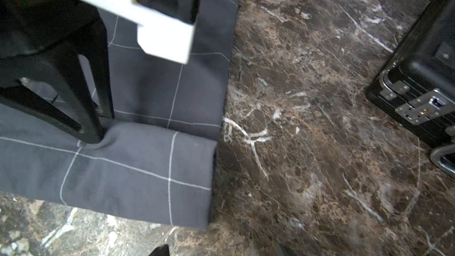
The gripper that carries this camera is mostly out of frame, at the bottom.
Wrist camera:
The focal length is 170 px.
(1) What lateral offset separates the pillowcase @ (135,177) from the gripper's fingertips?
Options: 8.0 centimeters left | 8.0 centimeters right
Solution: 8.0 centimeters left
